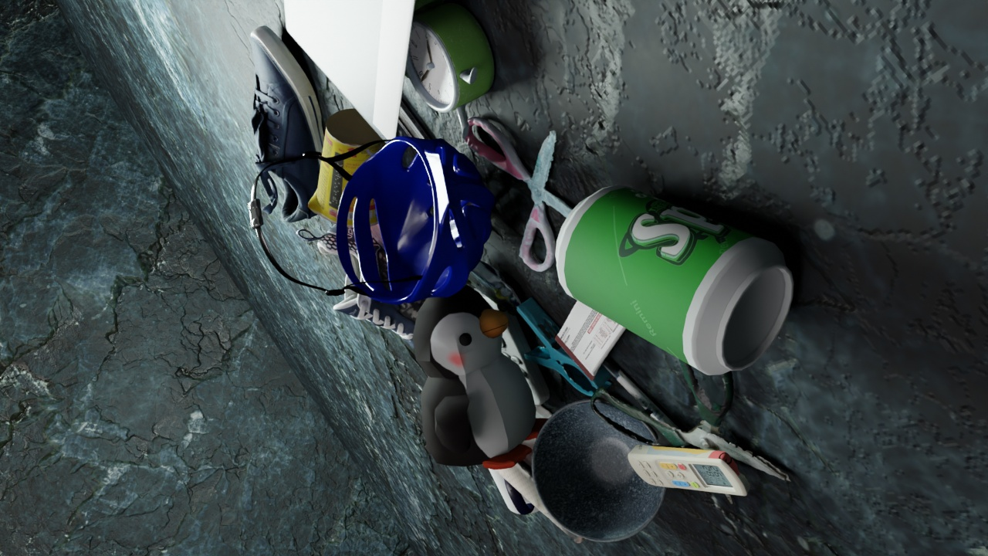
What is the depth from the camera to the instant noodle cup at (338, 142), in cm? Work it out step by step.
Edges: (344, 109), (334, 222)
Physical size parallel to the image plane ~ 13.3 cm
Apparent size = sqrt((344 - 334)**2 + (222 - 109)**2) = 113 px
Focal length ~ 710 px
Depth = focal length * physical size / apparent size = 710 * 13.3 / 113 = 83.6 cm
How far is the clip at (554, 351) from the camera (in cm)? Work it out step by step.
Edges: (521, 302), (608, 388)
Physical size parallel to the image plane ~ 12.3 cm
Apparent size = sqrt((608 - 521)**2 + (388 - 302)**2) = 122 px
Depth = focal length * physical size / apparent size = 710 * 12.3 / 122 = 71.6 cm
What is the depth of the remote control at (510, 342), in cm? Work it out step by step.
Edges: (489, 296), (539, 406)
Physical size parallel to the image plane ~ 14.2 cm
Apparent size = sqrt((539 - 489)**2 + (406 - 296)**2) = 121 px
Depth = focal length * physical size / apparent size = 710 * 14.2 / 121 = 83.3 cm
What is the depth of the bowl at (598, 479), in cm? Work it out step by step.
Edges: (598, 402), (598, 541)
Physical size parallel to the image plane ~ 14.1 cm
Apparent size = 541 - 402 = 139 px
Depth = focal length * physical size / apparent size = 710 * 14.1 / 139 = 72.0 cm
